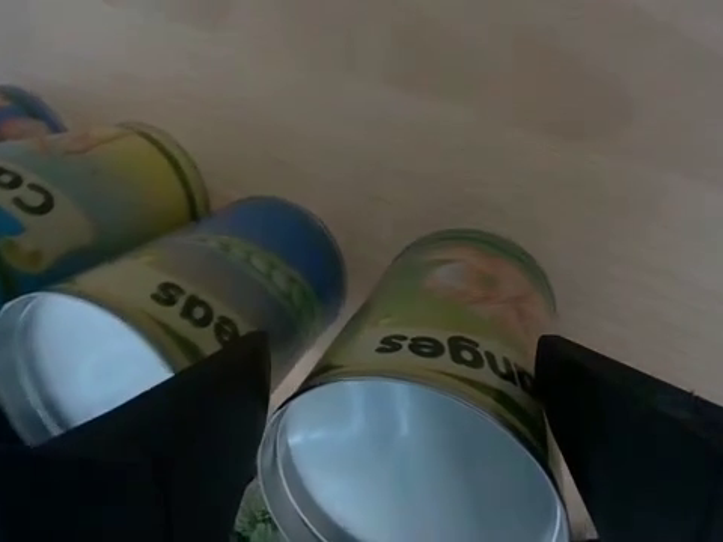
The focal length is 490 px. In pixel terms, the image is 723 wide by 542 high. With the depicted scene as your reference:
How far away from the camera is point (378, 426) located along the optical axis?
3.66 inches

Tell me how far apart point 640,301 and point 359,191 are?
4.17 inches

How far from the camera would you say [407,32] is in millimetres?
158

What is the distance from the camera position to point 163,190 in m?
0.178

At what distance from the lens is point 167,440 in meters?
0.061

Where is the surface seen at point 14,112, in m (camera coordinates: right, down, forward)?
(-0.139, -0.064, 0.197)

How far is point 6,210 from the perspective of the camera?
128 millimetres

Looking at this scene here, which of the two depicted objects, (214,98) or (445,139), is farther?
(214,98)

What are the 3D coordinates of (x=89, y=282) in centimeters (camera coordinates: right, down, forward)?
(-6.3, 0.3, 11.4)

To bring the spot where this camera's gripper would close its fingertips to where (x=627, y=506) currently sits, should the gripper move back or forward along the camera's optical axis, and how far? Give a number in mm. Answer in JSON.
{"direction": "back", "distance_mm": 33}

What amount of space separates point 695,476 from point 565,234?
0.368 feet

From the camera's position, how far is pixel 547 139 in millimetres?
156

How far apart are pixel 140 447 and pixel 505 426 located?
59 millimetres

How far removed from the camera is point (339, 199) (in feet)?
0.608

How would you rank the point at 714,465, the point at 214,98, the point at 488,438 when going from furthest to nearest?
the point at 214,98
the point at 488,438
the point at 714,465

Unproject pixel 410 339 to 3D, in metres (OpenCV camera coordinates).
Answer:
(0.010, 0.014, 0.101)

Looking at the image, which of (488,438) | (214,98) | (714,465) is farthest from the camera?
(214,98)

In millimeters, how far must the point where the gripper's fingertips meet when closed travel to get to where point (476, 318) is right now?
18

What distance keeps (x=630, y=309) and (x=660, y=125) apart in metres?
0.061

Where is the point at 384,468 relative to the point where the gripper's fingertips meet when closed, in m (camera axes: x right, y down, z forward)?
(-0.008, 0.019, -0.013)

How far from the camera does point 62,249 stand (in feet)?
0.449

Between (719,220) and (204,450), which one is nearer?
(204,450)

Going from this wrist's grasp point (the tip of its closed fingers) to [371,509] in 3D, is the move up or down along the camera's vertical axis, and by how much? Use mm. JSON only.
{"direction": "down", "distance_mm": 30}

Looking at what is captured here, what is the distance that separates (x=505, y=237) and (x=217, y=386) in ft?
0.405

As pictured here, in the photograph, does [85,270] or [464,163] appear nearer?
[85,270]

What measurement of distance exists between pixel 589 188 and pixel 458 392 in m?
0.102

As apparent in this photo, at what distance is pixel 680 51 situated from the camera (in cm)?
13.7
